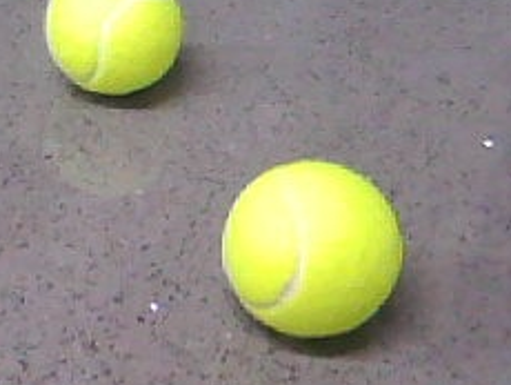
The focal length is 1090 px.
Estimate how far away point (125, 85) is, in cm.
53.3
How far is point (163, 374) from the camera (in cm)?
40.1
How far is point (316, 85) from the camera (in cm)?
57.2
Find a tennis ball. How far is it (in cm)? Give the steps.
Pixel: (314, 245)
Edges: (248, 311), (374, 185)
Apparent size = √((374 − 248)² + (311 − 185)²) = 178 px
Actual size ≈ 6.5 cm
Distance from the camera = focal length × actual size ÷ apparent size = 1090 × 6.5 ÷ 178 = 39.8 cm
